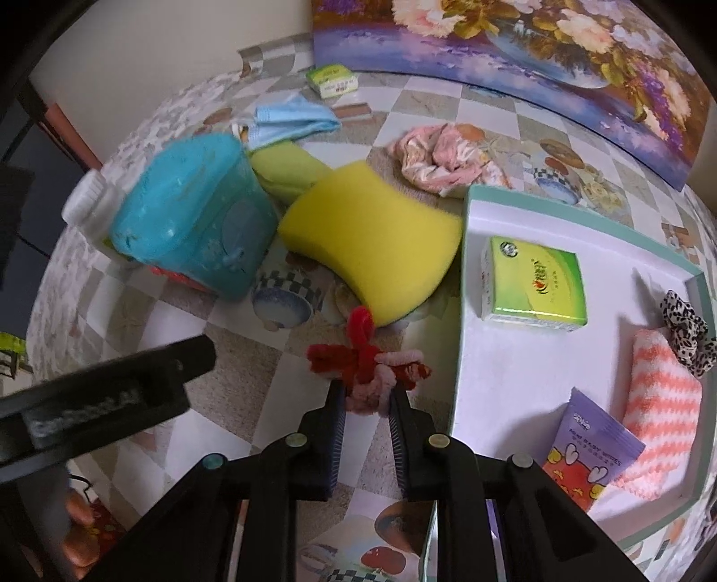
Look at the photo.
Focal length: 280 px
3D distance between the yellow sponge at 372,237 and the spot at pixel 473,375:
0.092 meters
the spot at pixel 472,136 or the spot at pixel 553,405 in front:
The spot at pixel 553,405
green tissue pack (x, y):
533,287
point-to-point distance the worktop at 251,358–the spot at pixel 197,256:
0.072 meters
